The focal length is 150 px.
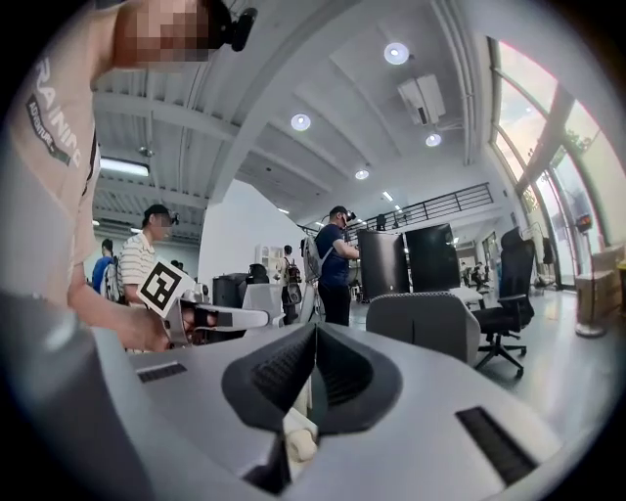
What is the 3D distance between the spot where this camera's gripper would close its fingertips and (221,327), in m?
0.14

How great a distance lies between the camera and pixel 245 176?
5.84 meters

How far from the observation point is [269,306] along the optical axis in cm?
146.3

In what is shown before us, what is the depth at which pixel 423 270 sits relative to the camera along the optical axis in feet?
3.06

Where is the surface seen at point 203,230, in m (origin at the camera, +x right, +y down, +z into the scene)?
(-1.953, -0.356, 2.173)

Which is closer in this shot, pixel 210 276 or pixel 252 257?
pixel 210 276

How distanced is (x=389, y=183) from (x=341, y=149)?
2479mm

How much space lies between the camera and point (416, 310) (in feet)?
1.30

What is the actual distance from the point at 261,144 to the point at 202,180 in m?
3.75

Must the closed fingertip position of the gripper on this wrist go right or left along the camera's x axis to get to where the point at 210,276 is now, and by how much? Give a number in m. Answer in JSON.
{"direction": "left", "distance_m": 1.814}

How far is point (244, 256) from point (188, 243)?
111.83 inches

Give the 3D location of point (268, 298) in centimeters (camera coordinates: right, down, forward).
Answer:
(-52.6, 51.9, 151.3)

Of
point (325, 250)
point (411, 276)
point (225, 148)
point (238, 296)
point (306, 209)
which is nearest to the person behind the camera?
point (411, 276)

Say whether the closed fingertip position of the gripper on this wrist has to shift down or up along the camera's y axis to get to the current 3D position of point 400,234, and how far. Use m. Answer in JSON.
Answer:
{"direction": "up", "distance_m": 0.185}

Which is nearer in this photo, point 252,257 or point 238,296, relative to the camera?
point 238,296

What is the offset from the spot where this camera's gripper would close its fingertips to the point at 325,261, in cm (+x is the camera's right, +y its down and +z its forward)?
(7.9, 4.2, 118.9)

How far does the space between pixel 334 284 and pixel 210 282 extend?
218.2 cm

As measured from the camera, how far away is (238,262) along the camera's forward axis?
10.268ft

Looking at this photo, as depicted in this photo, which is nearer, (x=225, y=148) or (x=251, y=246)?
(x=225, y=148)

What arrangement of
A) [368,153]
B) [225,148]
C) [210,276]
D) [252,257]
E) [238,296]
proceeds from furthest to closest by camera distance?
[368,153] > [252,257] > [210,276] > [238,296] > [225,148]

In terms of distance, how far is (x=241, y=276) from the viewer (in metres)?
2.05

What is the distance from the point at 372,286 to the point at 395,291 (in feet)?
0.67

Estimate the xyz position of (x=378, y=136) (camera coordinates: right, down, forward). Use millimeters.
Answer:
(2266, -4268, 4453)

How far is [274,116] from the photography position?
3664mm

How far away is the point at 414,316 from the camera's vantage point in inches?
15.79

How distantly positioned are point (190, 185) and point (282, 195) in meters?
5.84

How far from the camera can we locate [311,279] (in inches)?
50.81
